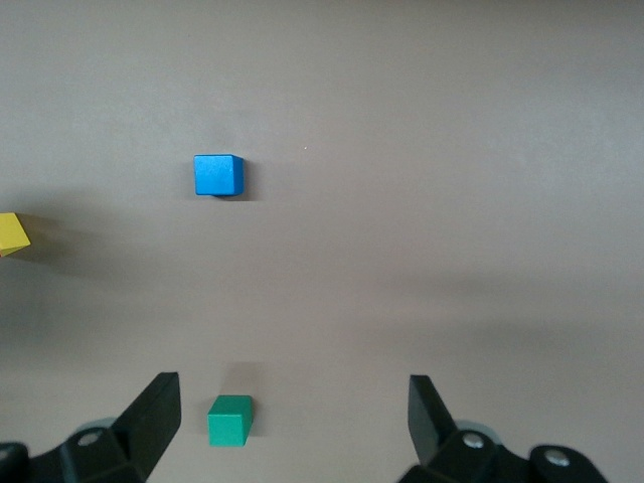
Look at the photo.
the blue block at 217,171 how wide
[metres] approx. 0.058 m
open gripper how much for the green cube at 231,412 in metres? approx. 0.062 m
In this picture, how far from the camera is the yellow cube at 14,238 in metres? approx. 0.526 m
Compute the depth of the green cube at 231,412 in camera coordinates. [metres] approx. 0.535 m
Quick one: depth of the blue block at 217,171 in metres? approx. 0.477 m
